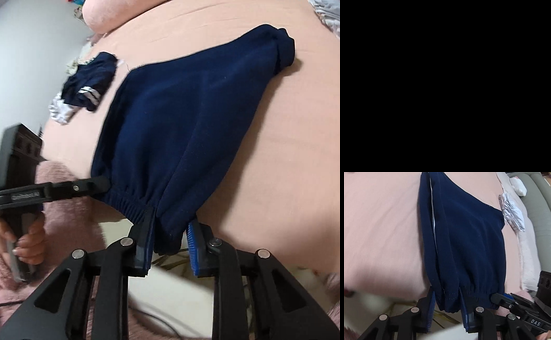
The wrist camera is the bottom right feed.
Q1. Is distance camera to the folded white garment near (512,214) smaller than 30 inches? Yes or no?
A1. Yes.

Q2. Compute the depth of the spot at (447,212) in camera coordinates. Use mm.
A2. Approx. 172 millimeters.

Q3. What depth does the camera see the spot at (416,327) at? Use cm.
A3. Approx. 6 centimeters.

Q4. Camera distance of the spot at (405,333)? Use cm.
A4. Approx. 5 centimeters.

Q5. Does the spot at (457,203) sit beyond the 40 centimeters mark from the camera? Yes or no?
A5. No.

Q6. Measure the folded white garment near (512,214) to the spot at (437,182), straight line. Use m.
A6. Approx. 0.41 meters.

